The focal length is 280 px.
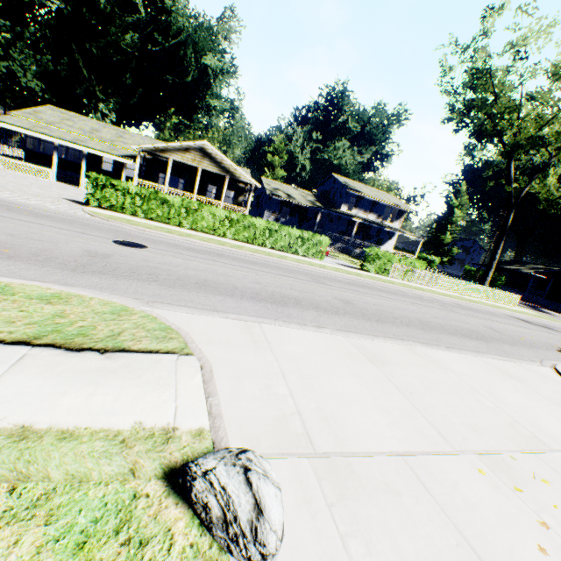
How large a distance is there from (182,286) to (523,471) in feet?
23.2

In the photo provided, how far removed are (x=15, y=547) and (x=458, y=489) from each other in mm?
3949

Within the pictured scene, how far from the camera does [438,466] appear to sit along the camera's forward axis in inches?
134

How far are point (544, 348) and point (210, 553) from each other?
1570 cm

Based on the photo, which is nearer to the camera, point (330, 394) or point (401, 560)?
point (401, 560)

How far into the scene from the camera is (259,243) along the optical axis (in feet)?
60.1

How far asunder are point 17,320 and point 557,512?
277 inches

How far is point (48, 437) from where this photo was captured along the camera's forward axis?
2.34 metres

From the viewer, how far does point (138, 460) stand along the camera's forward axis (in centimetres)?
240

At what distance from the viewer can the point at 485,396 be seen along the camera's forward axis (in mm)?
5574

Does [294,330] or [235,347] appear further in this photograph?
[294,330]

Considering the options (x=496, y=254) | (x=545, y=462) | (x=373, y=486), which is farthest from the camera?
(x=496, y=254)

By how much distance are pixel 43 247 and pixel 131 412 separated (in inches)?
259

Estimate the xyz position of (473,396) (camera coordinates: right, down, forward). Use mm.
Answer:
(3747, 2251, 5438)

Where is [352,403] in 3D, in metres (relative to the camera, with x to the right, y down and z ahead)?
(1.06, 1.81, 4.12)

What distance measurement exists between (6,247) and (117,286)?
2.94 m

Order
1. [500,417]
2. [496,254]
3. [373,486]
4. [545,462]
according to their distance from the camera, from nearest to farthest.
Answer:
[373,486]
[545,462]
[500,417]
[496,254]

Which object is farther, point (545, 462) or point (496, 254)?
point (496, 254)

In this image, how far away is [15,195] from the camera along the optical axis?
500 inches

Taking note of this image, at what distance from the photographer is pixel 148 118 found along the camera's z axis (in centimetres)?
5769

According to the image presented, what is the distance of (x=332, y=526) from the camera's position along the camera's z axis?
237 centimetres

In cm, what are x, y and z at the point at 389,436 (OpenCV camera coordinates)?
(143, 204, 367)

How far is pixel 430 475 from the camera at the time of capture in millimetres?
3221
